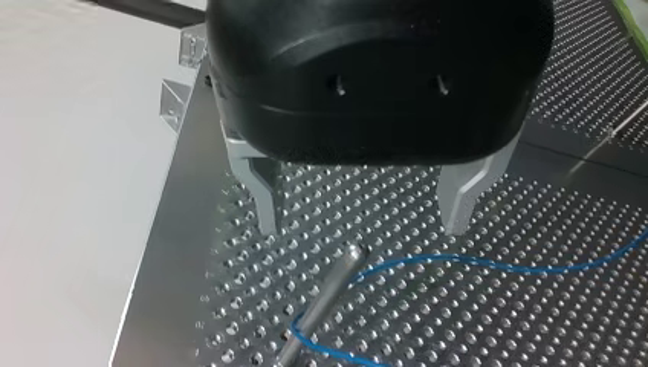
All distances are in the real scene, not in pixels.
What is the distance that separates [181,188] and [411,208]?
0.727ft

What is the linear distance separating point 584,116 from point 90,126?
0.656 m

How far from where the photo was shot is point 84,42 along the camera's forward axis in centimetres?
48.0

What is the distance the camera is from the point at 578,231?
53.2cm

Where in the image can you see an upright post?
[329,298]

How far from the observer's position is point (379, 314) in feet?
1.254

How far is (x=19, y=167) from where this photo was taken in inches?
14.45

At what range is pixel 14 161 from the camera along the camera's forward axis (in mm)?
369

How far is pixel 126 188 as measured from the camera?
386 mm

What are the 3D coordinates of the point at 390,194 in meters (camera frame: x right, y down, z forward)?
(0.062, -0.003, 0.471)

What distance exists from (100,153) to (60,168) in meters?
0.034

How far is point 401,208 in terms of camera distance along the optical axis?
18.18 inches

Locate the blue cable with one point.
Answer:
(489, 265)

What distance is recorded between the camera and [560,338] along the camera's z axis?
42.8 cm

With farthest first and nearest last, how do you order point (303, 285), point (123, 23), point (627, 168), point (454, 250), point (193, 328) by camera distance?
point (627, 168)
point (123, 23)
point (454, 250)
point (303, 285)
point (193, 328)

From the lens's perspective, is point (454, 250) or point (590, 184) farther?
point (590, 184)

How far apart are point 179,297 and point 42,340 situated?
0.287 ft

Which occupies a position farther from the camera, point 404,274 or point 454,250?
point 454,250

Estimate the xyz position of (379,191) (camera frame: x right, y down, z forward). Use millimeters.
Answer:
(51, -6, 467)
